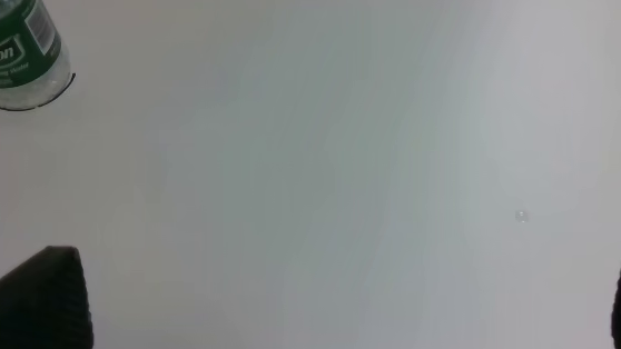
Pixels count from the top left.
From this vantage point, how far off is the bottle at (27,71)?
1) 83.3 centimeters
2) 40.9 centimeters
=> 2
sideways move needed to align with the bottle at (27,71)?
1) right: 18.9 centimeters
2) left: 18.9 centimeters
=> 2
